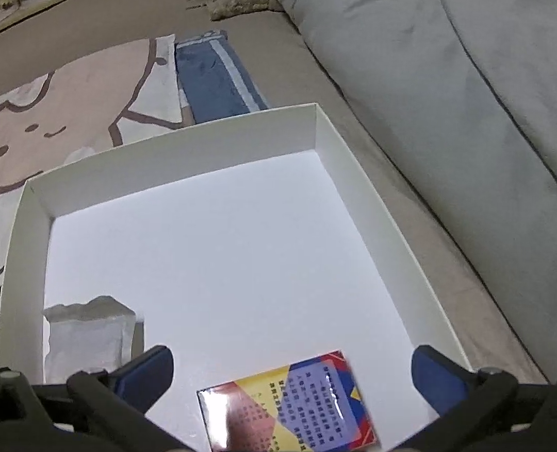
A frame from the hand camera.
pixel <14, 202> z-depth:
354 millimetres
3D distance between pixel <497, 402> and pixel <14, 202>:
451 millimetres
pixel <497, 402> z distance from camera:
66 millimetres
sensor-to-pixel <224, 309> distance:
259 millimetres
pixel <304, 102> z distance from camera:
433 millimetres
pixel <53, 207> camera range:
314 millimetres
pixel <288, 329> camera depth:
248 millimetres
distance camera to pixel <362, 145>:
379 millimetres
